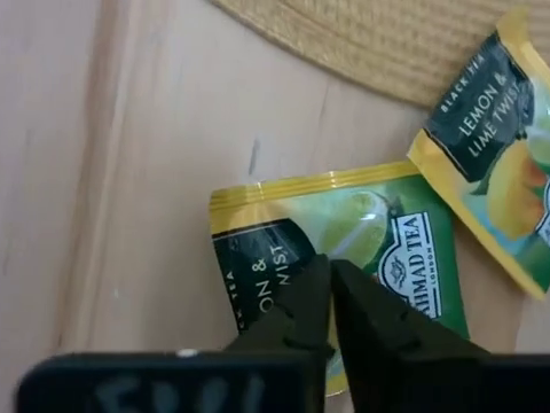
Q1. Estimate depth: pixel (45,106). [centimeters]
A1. Pixel (45,106) sits about 12.4cm away.

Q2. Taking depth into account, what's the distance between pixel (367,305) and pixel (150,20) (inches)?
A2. Best guess: 4.6in.

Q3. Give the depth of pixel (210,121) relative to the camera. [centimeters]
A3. About 13.7cm.

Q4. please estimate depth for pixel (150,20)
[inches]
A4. It's 5.1in away.

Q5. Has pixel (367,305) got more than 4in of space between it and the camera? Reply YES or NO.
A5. NO

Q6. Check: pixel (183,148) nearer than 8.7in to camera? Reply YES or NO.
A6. YES

